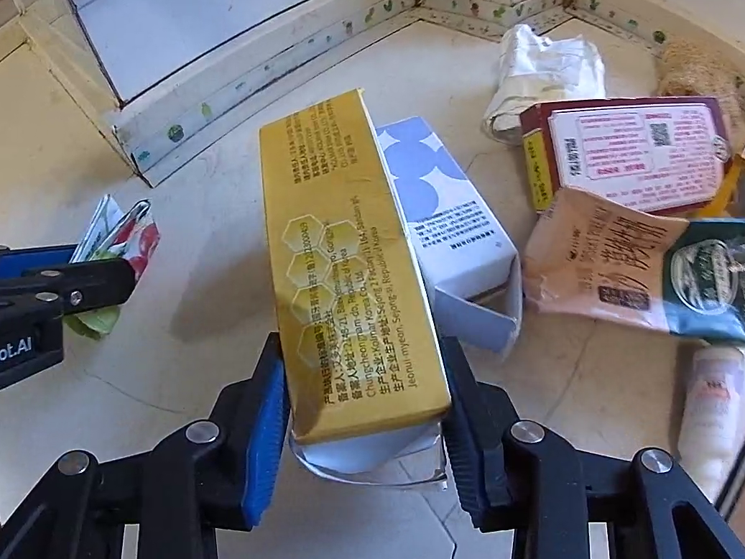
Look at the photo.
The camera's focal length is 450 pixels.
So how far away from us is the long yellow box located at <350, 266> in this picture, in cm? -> 11.9
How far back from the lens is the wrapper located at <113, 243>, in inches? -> 6.9
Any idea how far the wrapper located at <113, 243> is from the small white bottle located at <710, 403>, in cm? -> 25.1
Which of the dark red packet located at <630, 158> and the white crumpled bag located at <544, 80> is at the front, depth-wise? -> dark red packet
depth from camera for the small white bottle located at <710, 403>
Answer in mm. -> 121
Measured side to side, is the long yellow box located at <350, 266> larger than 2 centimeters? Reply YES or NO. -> YES
